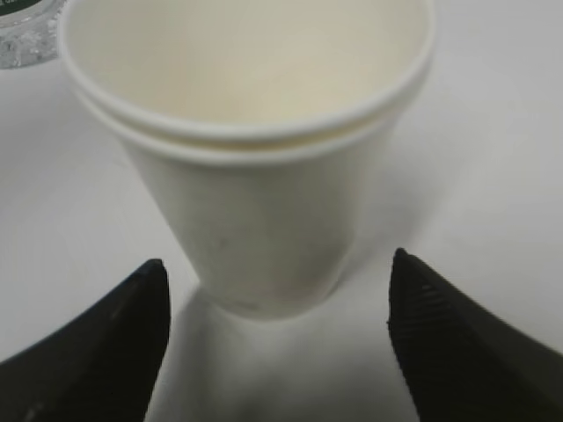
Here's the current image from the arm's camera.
From the current fingertip position, the bottle is reached by moving 15cm left, 6cm up and 18cm forward.
